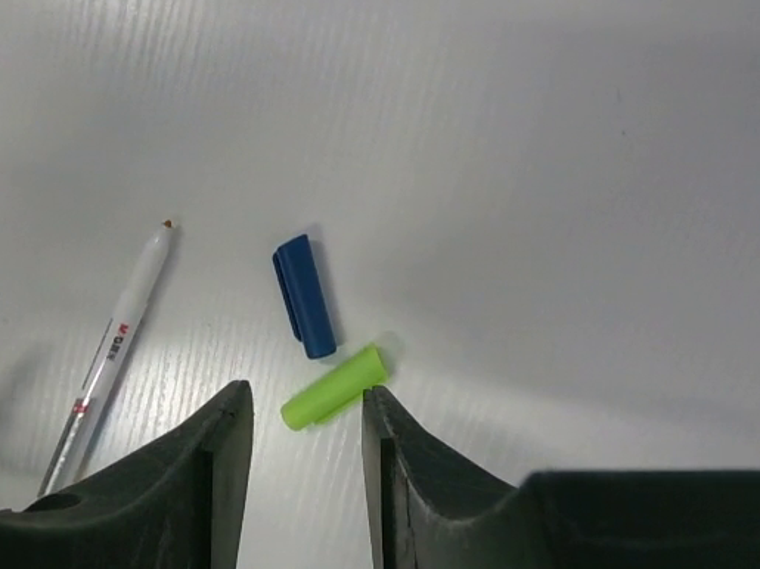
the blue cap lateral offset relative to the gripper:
0.4 inches to the left
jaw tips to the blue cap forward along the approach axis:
2.2 inches
